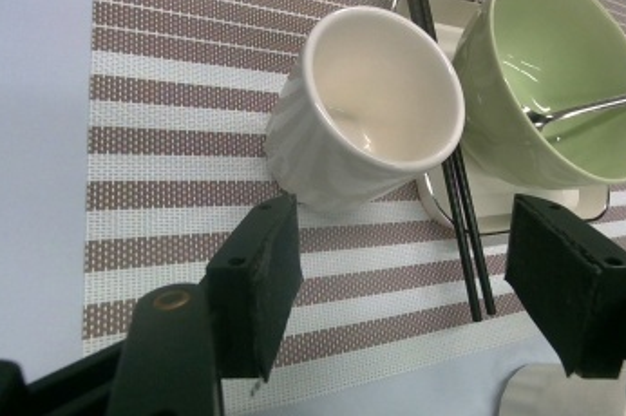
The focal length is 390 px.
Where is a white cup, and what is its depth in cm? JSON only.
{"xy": [366, 123], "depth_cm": 19.1}
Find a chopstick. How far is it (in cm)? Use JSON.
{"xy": [455, 170], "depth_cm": 20.1}
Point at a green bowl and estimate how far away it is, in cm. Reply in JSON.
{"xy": [545, 58], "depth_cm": 24.8}
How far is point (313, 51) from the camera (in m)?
0.128
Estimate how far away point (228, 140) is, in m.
0.175
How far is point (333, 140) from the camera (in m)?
0.121
